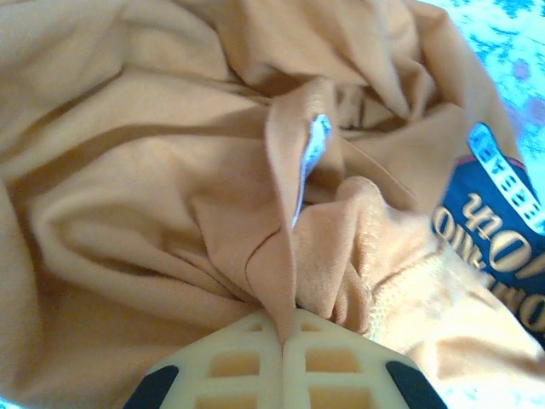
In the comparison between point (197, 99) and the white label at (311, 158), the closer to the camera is the white label at (311, 158).
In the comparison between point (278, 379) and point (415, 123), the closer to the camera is point (278, 379).
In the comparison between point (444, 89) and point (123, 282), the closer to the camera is point (123, 282).
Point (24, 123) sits 122 mm from the camera.
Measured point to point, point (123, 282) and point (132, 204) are 27 mm apart.
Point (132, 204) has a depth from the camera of 117 mm.
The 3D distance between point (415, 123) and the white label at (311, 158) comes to 86 mm.
